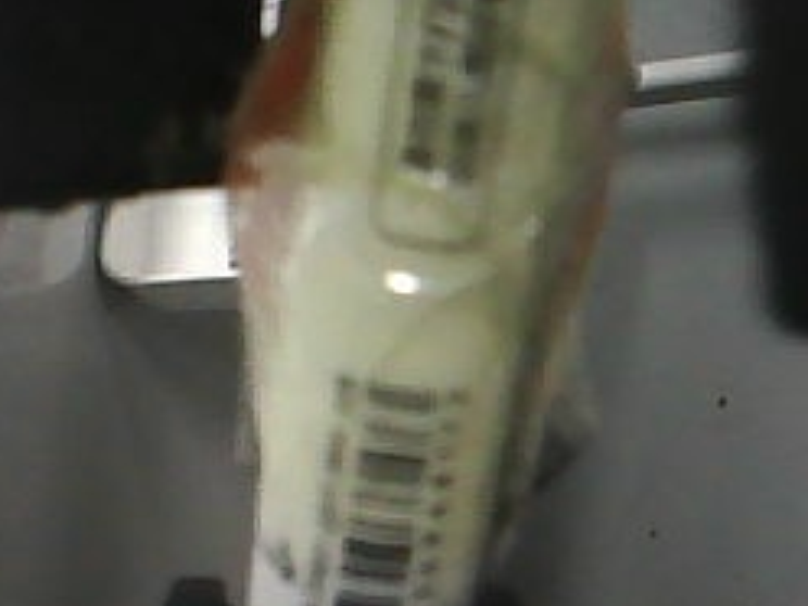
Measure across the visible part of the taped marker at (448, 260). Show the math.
Physical size ≈ 1.8 cm
Endpoints: (235, 211), (581, 291)
Apparent size = √((581 - 235)² + (291 - 211)²) = 355 px
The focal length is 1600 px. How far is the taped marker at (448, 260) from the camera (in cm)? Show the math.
Distance from the camera = focal length × physical size / apparent size = 1600 × 1.8 / 355 = 8.1 cm
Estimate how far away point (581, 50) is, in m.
0.075
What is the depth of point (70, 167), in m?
0.099
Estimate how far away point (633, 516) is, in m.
1.080
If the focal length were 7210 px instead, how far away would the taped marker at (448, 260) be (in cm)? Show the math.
Distance from the camera = focal length × physical size / apparent size = 7210 × 1.8 / 355 = 36.6 cm
